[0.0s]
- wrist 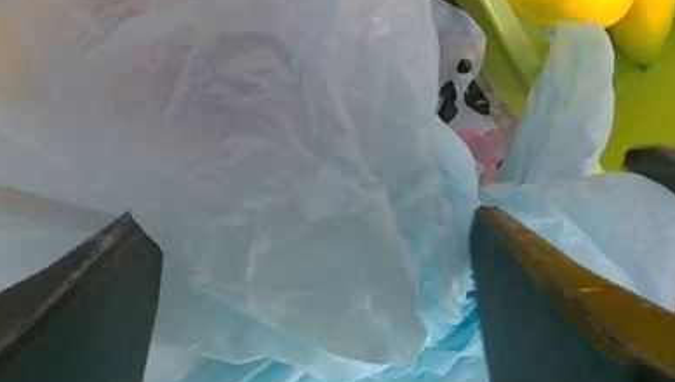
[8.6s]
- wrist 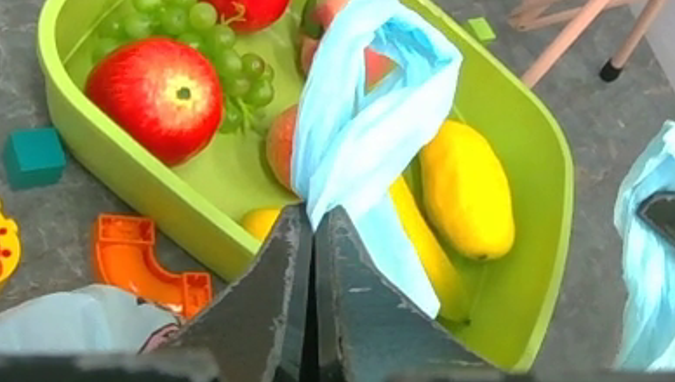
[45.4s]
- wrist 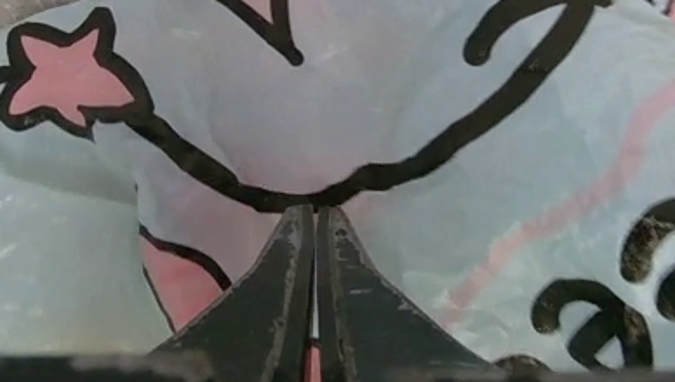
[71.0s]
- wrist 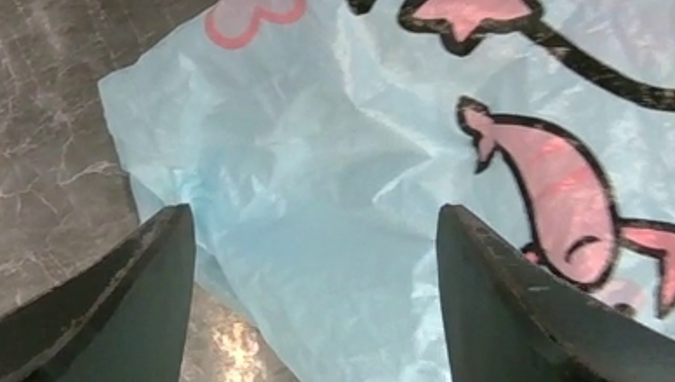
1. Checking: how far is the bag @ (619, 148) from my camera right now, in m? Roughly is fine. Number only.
0.17
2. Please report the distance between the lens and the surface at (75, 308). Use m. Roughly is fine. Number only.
0.09
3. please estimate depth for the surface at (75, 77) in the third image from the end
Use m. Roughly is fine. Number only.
0.46
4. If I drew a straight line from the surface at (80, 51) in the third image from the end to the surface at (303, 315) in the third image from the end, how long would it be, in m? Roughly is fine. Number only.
0.41
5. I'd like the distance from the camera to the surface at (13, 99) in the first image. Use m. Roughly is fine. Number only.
0.14
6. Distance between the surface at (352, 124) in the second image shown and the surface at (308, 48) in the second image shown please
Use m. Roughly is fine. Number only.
0.42
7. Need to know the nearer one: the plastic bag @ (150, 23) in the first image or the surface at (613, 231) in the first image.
plastic bag @ (150, 23) in the first image
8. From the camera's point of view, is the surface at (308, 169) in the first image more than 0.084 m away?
yes
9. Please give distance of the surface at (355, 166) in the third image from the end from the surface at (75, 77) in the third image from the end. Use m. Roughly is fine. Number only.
0.36
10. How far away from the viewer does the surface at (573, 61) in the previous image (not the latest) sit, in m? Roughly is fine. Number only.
0.13
